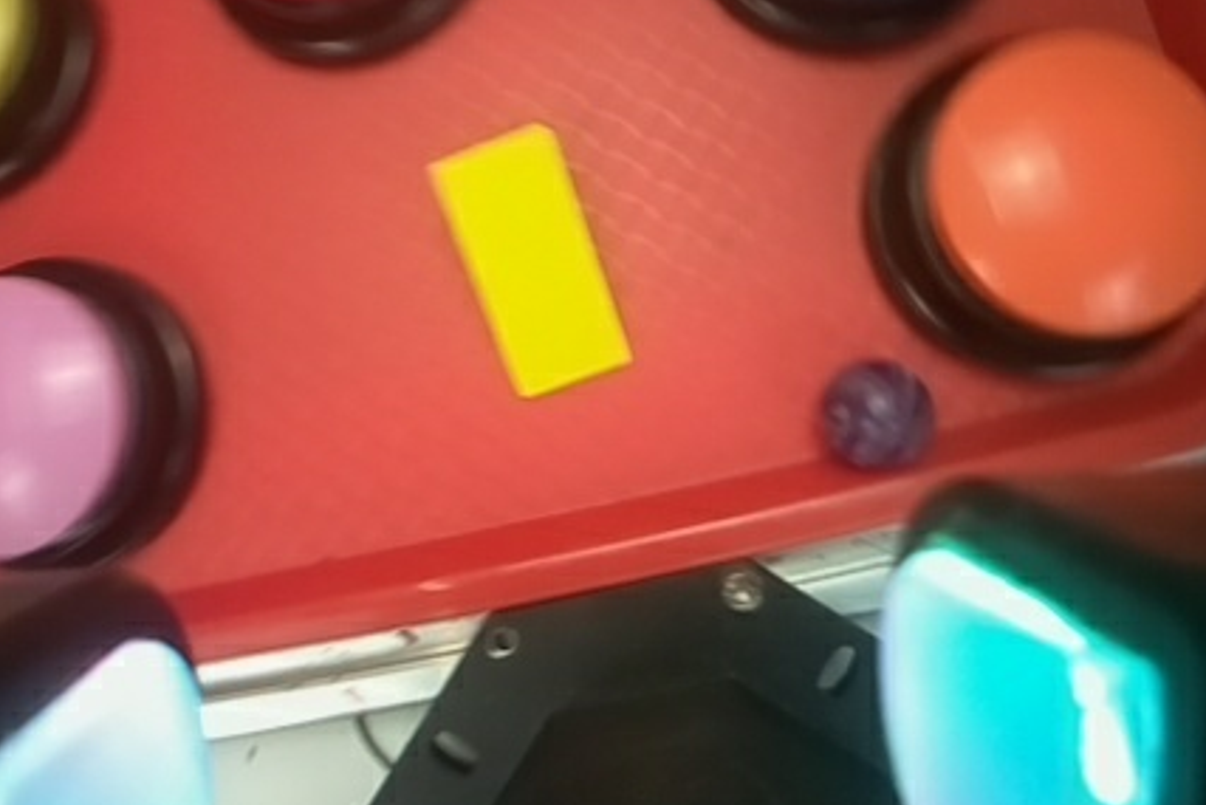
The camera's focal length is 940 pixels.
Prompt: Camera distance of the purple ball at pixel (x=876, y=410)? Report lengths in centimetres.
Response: Its depth is about 21.4 cm.

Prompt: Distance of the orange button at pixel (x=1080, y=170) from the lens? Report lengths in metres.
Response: Estimated at 0.205 m.

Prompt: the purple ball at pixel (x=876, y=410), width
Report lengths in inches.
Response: Probably around 1.0 in.

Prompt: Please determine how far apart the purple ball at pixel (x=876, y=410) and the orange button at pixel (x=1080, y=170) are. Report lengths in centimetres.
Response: Just about 7.0 cm.

